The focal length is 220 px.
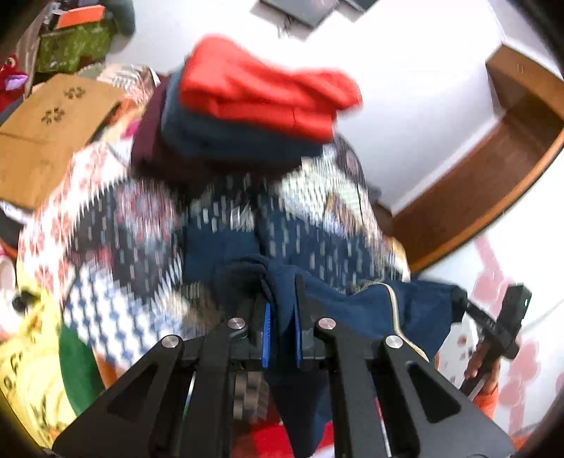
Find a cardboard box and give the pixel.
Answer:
(53, 134)

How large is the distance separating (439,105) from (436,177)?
2.827 feet

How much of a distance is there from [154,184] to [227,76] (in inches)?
7.19

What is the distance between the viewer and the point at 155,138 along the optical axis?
0.735 feet

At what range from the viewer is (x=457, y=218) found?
1552mm

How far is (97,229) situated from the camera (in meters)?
0.183

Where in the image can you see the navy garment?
[380, 310]

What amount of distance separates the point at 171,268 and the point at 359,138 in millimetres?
1778

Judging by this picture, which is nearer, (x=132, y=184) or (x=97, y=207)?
(x=97, y=207)

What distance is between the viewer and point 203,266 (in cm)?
24.7

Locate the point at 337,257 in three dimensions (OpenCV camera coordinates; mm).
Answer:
(95, 53, 363)

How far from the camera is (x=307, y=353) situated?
67mm

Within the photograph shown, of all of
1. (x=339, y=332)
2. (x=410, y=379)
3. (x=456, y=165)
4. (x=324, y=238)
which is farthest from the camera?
(x=456, y=165)

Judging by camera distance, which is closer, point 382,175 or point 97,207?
point 97,207

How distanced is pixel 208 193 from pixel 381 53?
1.554 metres

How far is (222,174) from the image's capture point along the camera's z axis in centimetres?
29.6

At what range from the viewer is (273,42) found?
0.978 meters

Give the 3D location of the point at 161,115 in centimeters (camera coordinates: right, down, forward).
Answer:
(-15.9, -14.8, 22.6)

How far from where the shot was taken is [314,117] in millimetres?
238
